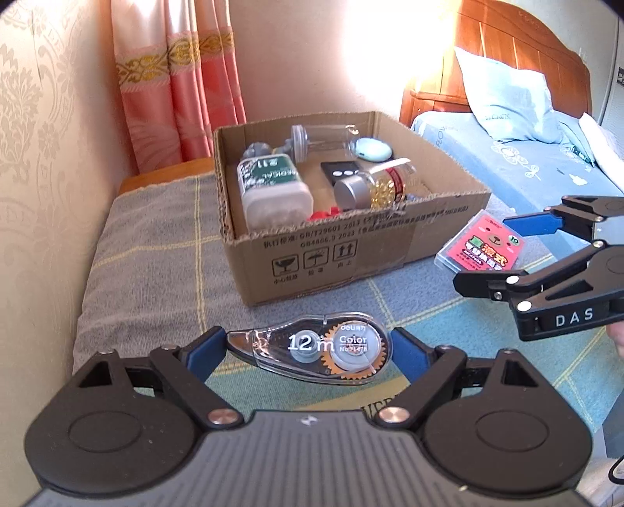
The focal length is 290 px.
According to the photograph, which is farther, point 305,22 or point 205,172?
point 305,22

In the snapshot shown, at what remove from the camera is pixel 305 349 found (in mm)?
135

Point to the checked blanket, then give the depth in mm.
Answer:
(156, 250), 284 mm

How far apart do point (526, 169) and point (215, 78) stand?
0.941 m

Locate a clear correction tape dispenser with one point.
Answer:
[312,353]

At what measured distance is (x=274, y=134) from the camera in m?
0.383

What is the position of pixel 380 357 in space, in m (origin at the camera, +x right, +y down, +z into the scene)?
(0.034, 0.046, 0.131)

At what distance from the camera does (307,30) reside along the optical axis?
0.818 metres

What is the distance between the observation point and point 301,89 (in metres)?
0.985

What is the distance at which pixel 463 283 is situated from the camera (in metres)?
0.164

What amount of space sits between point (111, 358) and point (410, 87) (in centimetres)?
121.3

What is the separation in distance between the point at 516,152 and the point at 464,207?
871 millimetres

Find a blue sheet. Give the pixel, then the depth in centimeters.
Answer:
(519, 164), 72.2 centimeters

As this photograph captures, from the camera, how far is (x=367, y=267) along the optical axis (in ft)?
0.832

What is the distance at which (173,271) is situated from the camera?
26.7 cm

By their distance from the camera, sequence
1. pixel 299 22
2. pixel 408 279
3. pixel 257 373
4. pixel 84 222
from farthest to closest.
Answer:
1. pixel 299 22
2. pixel 84 222
3. pixel 408 279
4. pixel 257 373

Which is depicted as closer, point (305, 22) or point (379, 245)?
point (379, 245)

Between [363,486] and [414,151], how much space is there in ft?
1.264

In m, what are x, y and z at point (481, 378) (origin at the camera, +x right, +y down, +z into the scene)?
(0.059, 0.040, 0.081)

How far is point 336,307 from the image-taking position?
245 mm
